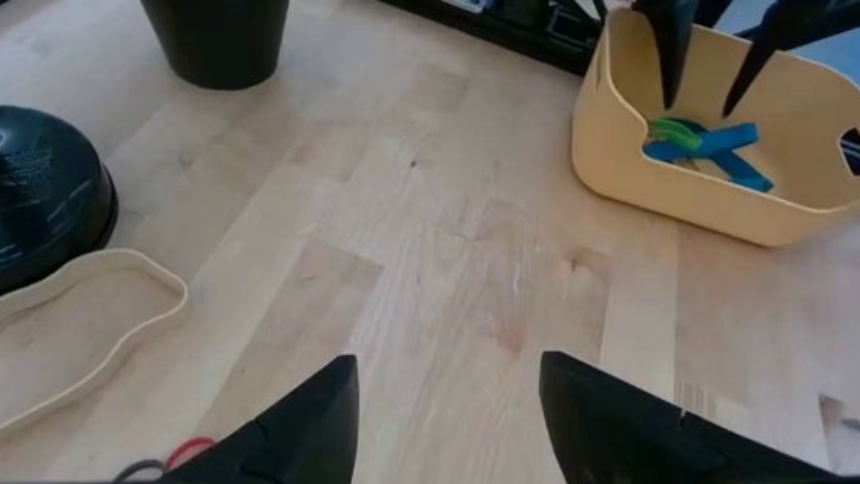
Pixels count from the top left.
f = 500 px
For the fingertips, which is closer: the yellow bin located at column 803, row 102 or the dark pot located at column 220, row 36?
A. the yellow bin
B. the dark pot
B.
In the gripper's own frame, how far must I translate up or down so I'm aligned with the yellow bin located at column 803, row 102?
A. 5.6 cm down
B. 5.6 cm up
B.
